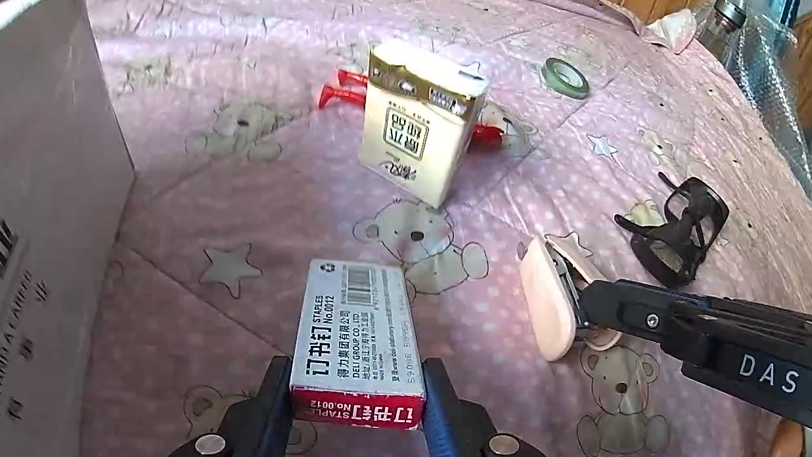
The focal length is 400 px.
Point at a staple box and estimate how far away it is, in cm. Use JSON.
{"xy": [356, 336], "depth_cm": 12.0}
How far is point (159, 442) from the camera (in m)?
0.130
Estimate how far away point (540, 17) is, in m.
0.435
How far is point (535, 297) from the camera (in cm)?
17.1
